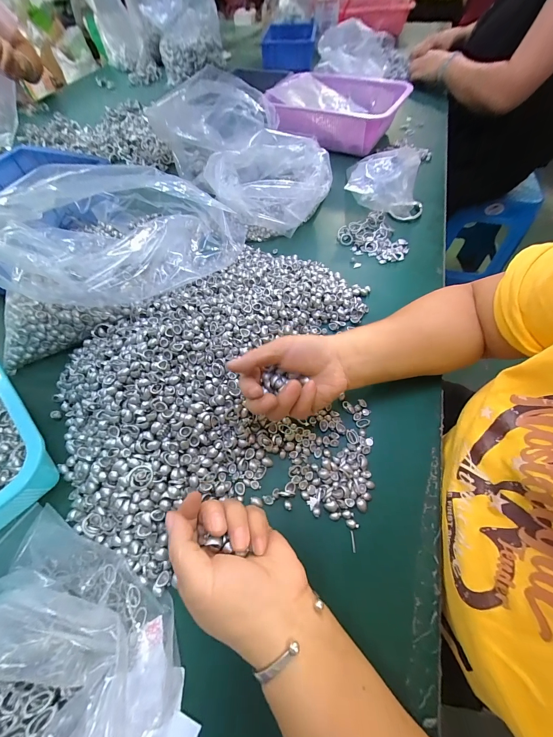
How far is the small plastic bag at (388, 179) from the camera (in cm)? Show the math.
Opposite edges: (345, 184), (415, 183)
Real size ≈ 12.5 cm
Size in pixels = √((415 - 345)² + (184 - 183)²) = 70 px
Focal length ≈ 280 px
Depth = focal length × real size / size in pixels = 280 × 12.5 / 70 = 50.0 cm
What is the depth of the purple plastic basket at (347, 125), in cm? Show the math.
Opposite edges: (264, 94), (400, 107)
Real size ≈ 30.2 cm
Size in pixels = √((400 - 264)² + (107 - 94)²) = 137 px
Depth = focal length × real size / size in pixels = 280 × 30.2 / 137 = 61.7 cm
